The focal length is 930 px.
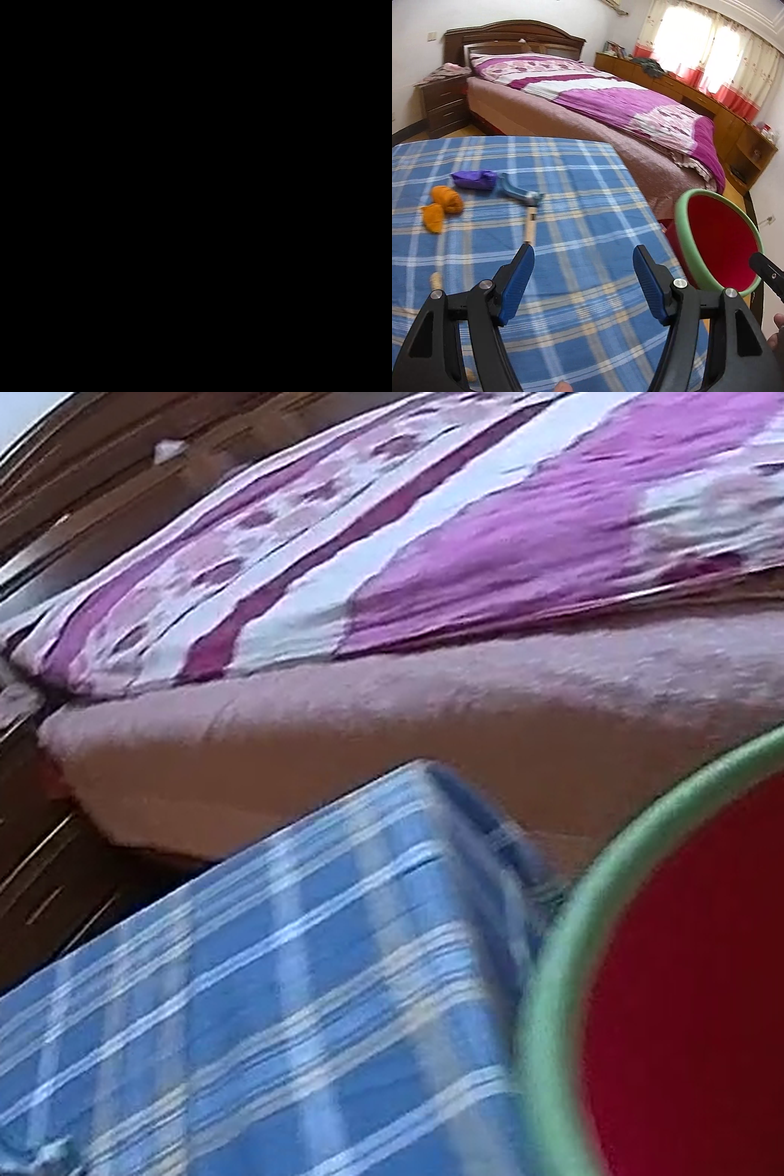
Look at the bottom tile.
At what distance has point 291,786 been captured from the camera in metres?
1.178

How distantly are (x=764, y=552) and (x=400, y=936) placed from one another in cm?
45.6

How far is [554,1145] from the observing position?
203 mm

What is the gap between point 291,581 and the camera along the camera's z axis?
4.802 ft

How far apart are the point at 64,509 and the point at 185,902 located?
192.5 centimetres

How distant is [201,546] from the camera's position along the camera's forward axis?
1.971 metres

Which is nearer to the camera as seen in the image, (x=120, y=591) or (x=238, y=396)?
(x=120, y=591)

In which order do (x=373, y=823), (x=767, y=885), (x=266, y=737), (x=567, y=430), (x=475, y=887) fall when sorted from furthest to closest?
(x=567, y=430)
(x=266, y=737)
(x=373, y=823)
(x=475, y=887)
(x=767, y=885)

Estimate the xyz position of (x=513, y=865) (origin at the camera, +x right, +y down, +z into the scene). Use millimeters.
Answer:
(64, 44, 484)

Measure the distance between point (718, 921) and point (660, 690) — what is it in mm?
433

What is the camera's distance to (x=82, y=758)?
5.471 feet

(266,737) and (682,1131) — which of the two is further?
(266,737)

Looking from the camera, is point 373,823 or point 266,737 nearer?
point 373,823

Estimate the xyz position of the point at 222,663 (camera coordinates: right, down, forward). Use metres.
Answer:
(-0.254, -0.179, 1.346)

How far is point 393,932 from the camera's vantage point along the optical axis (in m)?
0.367

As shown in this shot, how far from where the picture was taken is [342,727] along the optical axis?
101.1 cm

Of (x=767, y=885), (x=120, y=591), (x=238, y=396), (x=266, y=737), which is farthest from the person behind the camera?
(x=238, y=396)

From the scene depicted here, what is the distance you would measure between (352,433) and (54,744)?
1.134 metres

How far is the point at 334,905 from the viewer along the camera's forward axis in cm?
41.1

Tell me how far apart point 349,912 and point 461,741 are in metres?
0.493

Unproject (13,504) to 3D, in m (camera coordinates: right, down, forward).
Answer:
(-0.951, -0.696, 2.050)

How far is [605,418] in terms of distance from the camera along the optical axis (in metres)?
1.440

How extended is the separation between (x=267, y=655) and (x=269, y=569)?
19.08 inches
